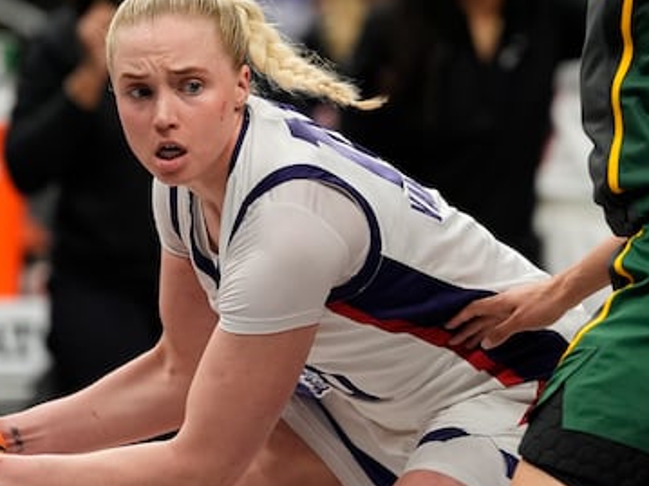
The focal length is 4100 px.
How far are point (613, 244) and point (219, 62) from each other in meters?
0.81

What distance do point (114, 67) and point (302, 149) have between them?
1.28 ft

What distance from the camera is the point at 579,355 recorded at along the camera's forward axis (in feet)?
23.1

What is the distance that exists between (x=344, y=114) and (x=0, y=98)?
7.98ft

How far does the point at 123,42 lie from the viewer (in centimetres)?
740

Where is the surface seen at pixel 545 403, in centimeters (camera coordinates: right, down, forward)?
(38, 28, 706)

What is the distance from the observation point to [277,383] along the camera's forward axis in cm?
738

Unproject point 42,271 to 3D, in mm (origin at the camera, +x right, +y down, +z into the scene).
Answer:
(-1038, 106, 15092)

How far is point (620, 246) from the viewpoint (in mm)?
7478

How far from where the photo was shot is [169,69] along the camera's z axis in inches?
288

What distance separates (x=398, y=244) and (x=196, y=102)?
584 mm

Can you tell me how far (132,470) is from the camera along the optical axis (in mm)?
7313

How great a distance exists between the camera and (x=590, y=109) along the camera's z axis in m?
7.31

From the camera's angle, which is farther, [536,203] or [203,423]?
[536,203]

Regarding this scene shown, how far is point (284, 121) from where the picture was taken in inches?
305

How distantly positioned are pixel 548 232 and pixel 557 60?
20.9 inches

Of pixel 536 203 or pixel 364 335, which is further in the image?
pixel 536 203

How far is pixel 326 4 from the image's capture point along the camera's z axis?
16.1m

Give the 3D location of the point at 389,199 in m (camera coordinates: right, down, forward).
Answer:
(0.12, -0.08, 7.74)

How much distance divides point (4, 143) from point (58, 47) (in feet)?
1.16

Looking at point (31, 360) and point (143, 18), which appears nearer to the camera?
point (143, 18)
